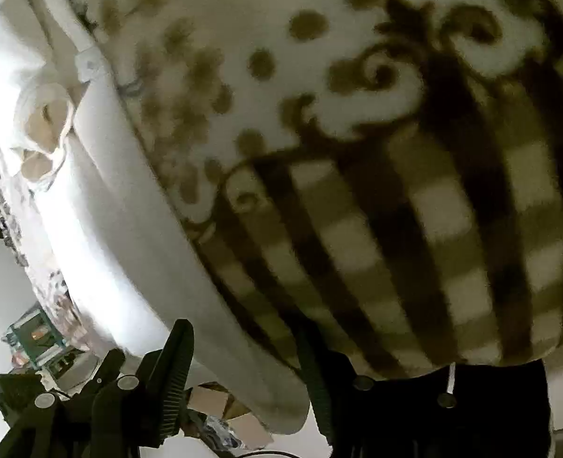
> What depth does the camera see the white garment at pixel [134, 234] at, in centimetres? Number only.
14.8
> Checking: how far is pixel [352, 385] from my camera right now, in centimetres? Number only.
8.1
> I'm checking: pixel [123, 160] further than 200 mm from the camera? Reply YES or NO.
NO.
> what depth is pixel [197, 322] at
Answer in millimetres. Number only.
147
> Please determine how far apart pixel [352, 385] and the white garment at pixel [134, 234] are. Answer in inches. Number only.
5.3
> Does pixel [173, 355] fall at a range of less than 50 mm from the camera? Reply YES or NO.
NO.
